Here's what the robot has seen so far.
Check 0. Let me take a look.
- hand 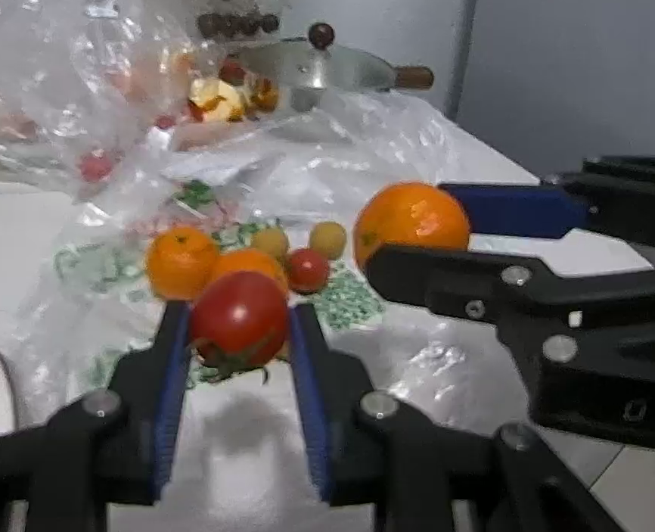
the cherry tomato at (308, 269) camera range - 0.28m
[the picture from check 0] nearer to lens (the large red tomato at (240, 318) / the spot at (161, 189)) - the large red tomato at (240, 318)
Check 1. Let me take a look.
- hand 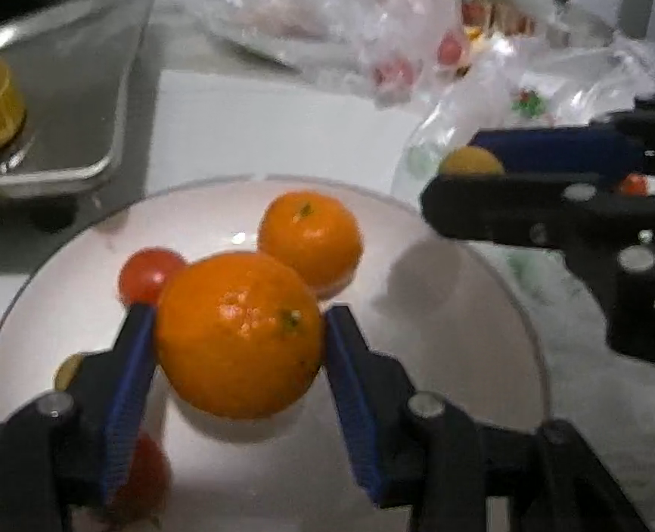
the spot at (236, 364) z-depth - 0.10m
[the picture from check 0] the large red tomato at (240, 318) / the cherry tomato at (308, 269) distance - 0.17m
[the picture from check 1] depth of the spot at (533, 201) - 0.10m
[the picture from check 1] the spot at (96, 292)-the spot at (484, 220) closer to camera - the spot at (484, 220)
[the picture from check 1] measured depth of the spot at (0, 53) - 0.18m
